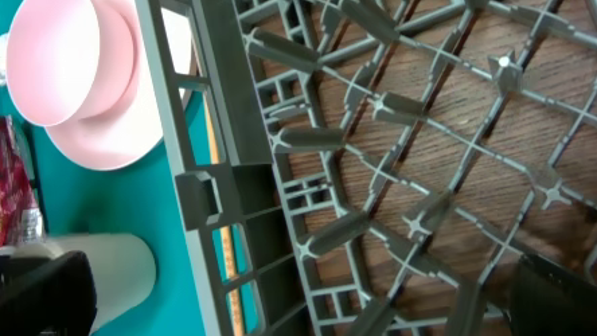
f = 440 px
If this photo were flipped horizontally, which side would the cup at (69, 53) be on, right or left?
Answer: Right.
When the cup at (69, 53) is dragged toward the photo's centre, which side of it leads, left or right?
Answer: Right.
